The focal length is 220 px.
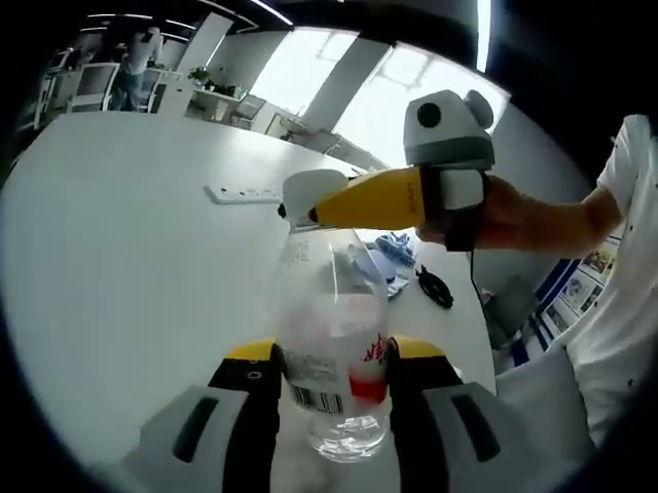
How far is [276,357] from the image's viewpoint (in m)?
0.09

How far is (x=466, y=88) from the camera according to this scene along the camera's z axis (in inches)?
70.80

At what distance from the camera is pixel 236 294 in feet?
0.62

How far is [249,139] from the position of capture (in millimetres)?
708

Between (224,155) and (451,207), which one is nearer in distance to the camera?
(451,207)

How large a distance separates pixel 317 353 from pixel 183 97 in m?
3.16

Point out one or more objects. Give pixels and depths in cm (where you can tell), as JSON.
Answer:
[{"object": "cloth", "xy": [395, 247], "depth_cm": 46.7}, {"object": "clear plastic bottle", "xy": [334, 339]}, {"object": "white table", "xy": [123, 267]}]

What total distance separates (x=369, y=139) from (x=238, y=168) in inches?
99.81

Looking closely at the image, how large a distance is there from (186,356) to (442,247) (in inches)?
43.40

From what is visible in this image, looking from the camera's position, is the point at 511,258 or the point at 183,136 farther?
the point at 511,258

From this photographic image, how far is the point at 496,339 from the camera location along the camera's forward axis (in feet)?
4.50

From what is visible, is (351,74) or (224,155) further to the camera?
(351,74)

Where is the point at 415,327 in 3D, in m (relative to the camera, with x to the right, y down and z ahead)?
(0.127, 0.131, 0.307)

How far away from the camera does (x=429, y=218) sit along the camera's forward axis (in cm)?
9.4

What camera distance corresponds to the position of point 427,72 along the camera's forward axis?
1980mm

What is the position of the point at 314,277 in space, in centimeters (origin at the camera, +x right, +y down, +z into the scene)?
(-0.9, 1.4, 9.0)

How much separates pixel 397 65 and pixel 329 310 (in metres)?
3.34

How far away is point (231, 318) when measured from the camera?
166 mm
